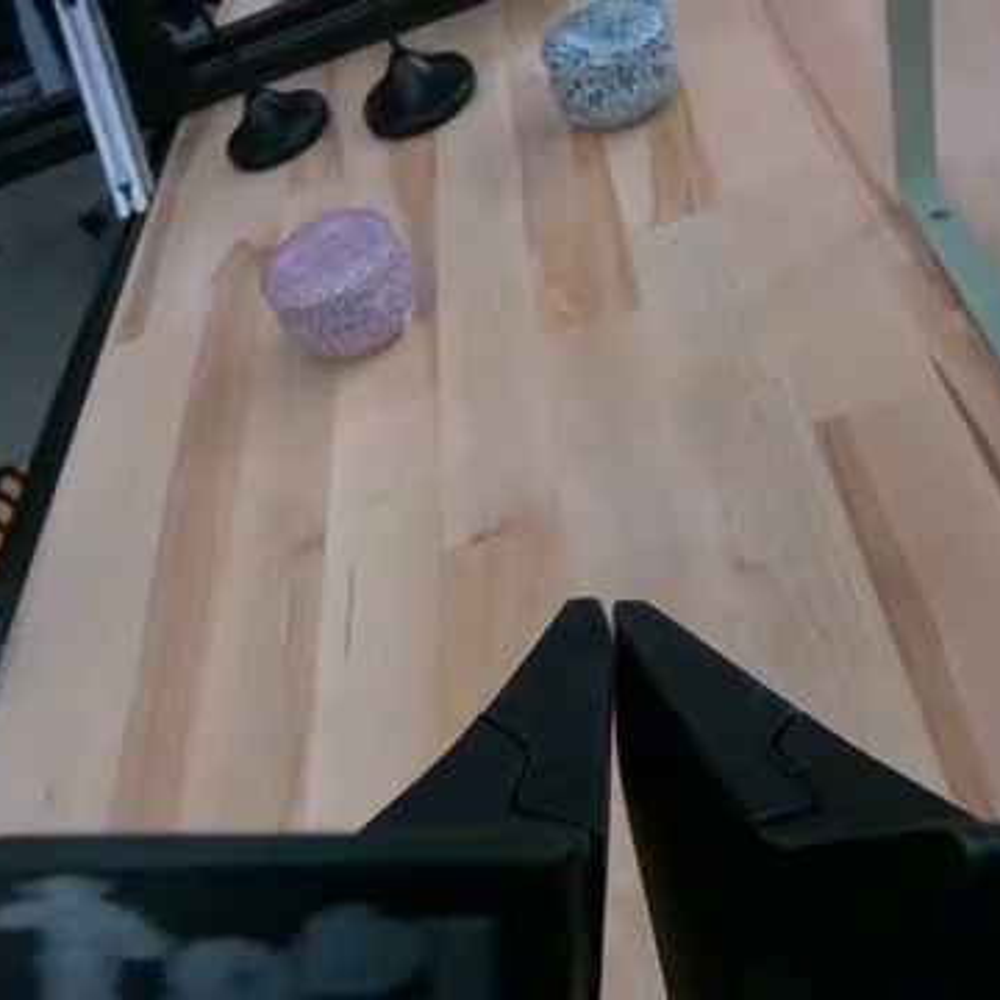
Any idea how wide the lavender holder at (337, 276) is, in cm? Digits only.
6.0
